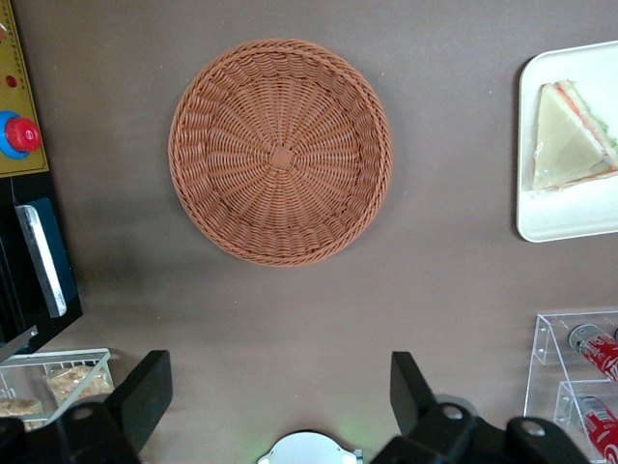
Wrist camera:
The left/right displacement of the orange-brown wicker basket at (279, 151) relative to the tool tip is 31 mm to the left.
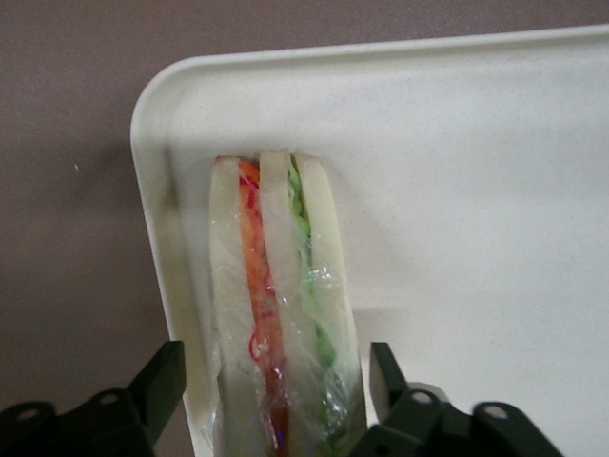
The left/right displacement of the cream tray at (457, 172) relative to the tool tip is 80 mm to the right.
